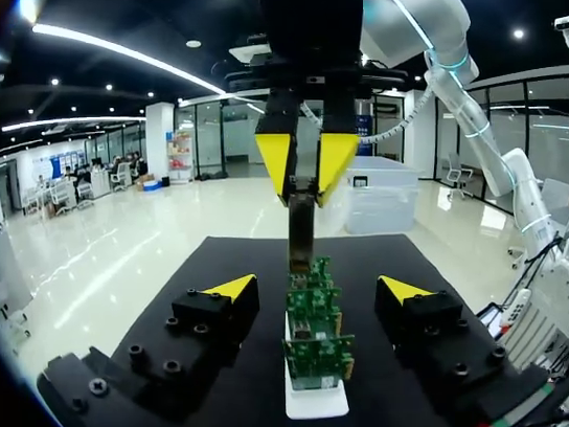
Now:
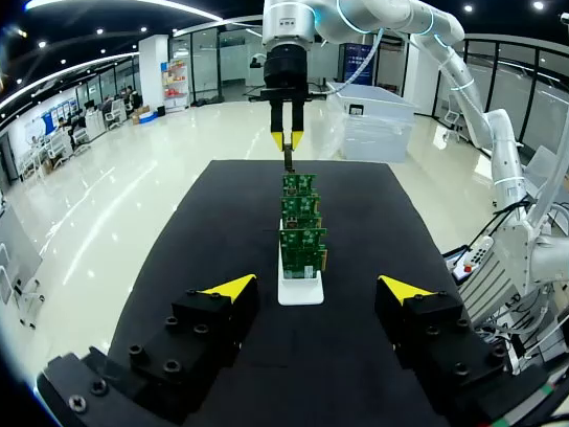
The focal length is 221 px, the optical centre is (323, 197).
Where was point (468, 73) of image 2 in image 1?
[483, 115]
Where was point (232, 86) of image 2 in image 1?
[236, 163]
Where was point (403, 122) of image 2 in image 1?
[408, 189]
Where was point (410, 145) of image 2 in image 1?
[416, 212]
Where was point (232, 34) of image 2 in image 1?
[235, 108]
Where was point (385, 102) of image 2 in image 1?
[388, 170]
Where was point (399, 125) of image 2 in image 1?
[404, 192]
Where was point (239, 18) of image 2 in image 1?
[240, 92]
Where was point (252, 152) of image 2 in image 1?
[256, 229]
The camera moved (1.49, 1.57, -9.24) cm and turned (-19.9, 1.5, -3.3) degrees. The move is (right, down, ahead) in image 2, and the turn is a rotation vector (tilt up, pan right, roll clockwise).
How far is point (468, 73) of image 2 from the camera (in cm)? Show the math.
In image 1: (483, 115)
Lens distortion: too large to triangulate
Estimated depth ~ 49.4 cm
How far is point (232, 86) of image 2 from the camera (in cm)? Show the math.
In image 1: (236, 163)
Lens distortion: too large to triangulate
Estimated depth ~ 487.9 cm
